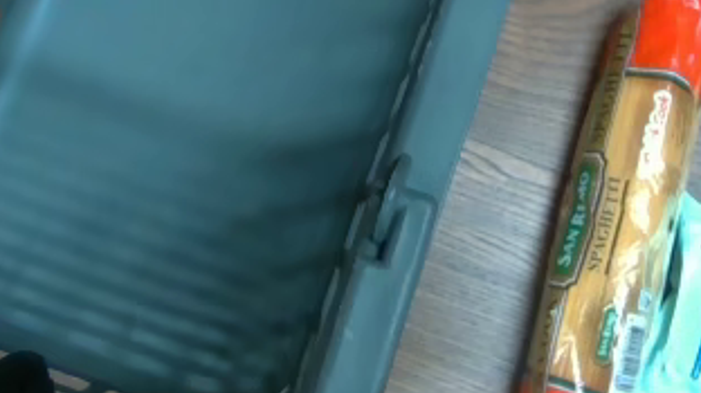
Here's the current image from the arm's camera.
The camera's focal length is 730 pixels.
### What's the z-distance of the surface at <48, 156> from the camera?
That's 444 millimeters.

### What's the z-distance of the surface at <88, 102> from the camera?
That's 445 millimeters.

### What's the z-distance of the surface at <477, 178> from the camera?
That's 448 millimeters.

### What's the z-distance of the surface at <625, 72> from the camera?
That's 401 millimeters.

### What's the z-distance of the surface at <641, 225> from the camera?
That's 388 millimeters.

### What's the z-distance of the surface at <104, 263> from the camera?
That's 437 millimeters.

